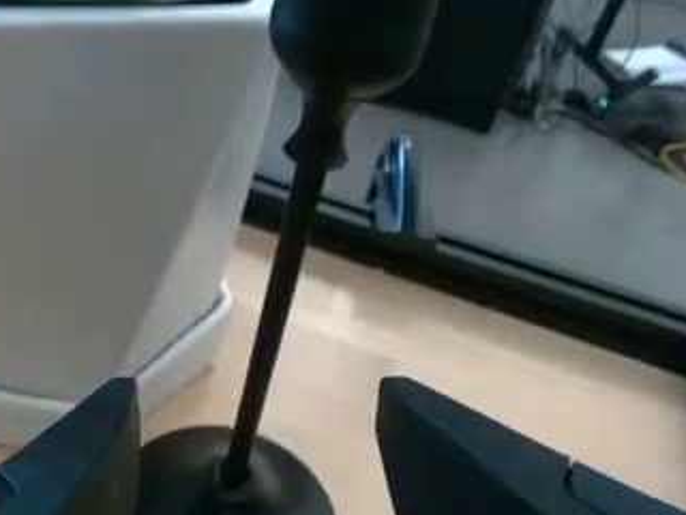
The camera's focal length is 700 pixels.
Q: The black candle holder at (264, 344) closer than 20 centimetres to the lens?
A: yes
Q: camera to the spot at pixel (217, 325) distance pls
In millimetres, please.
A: Close to 233 millimetres.
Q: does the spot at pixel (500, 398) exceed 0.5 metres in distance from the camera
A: no
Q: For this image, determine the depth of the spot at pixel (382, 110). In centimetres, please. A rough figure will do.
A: The camera is 242 centimetres from the spot at pixel (382, 110).
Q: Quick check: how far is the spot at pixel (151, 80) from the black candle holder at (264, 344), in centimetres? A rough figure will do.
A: Close to 6 centimetres.
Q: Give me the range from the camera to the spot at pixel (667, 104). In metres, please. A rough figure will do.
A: Depth: 2.71 metres.
